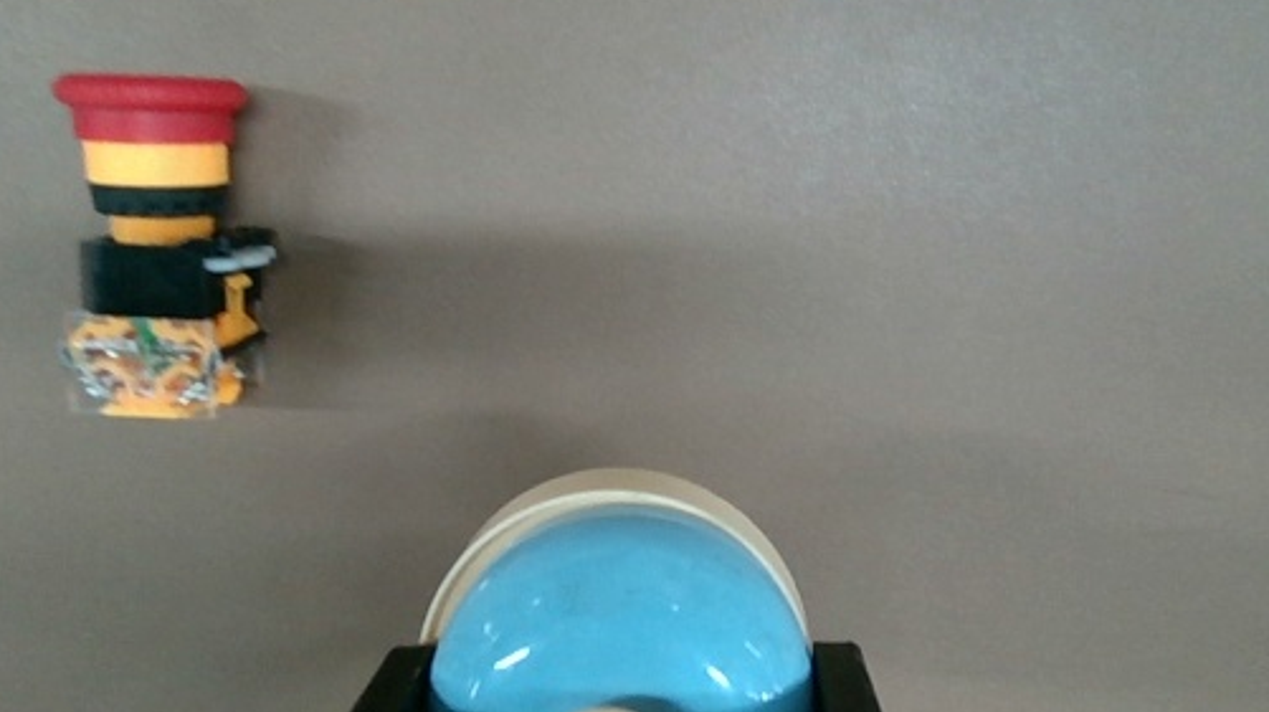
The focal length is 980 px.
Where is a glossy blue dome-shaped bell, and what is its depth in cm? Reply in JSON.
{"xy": [621, 662], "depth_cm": 13.0}
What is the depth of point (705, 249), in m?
0.243
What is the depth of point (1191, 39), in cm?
23.5
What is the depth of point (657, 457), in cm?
25.1
